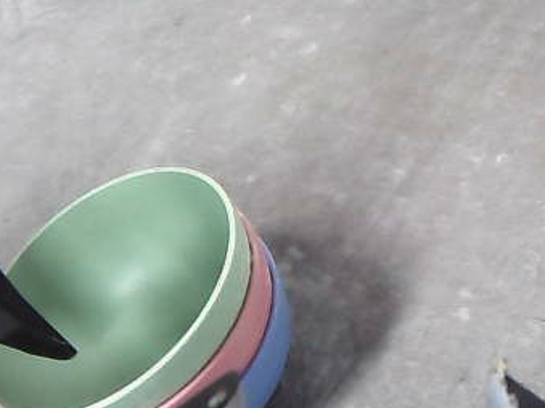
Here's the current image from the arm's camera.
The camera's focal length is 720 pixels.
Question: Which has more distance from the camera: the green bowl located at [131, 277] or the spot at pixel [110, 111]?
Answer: the spot at pixel [110, 111]

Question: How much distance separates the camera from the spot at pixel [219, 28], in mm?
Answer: 696 millimetres

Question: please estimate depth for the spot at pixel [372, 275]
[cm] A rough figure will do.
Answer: 45 centimetres

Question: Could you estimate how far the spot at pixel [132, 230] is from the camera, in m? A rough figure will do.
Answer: 0.44 metres

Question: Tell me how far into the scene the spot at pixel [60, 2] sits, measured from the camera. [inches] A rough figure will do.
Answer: 33 inches

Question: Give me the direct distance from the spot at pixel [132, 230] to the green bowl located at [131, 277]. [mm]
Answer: 31 millimetres

